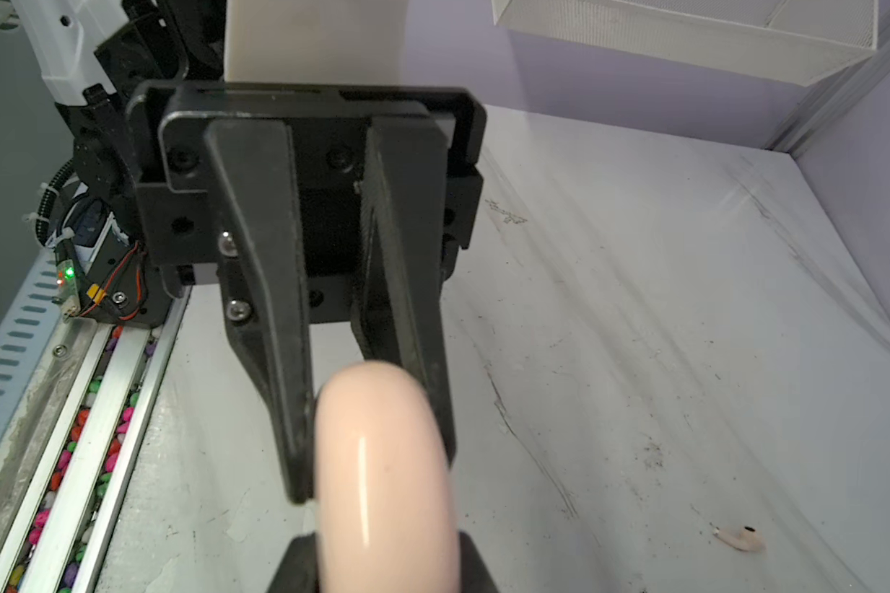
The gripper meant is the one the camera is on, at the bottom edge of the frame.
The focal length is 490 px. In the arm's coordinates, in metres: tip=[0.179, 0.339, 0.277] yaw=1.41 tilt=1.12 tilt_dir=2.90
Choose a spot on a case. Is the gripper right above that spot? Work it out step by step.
Case: at (384, 462)
Where the gripper would land: (378, 562)
Gap right in the picture ~ -0.005 m
Gap up in the picture ~ 0.006 m
Picture right, in the arm's axes = (cos(yaw), sin(yaw)) = (cos(1.41), sin(1.41)) = (0.160, 0.987)
Picture up, in the arm's axes = (-sin(yaw), cos(yaw)) = (-0.987, 0.160)
Move = gap right * picture right + gap up * picture up = -0.005 * (0.160, 0.987) + 0.006 * (-0.987, 0.160) = (-0.007, -0.004) m
Goal = tip + move = (0.179, 0.339) + (-0.007, -0.004) = (0.172, 0.335) m
Length of the move = sqrt((-0.007)**2 + (-0.004)**2) = 0.008 m
Lined up (within 0.02 m)? 0.008 < 0.02, so yes
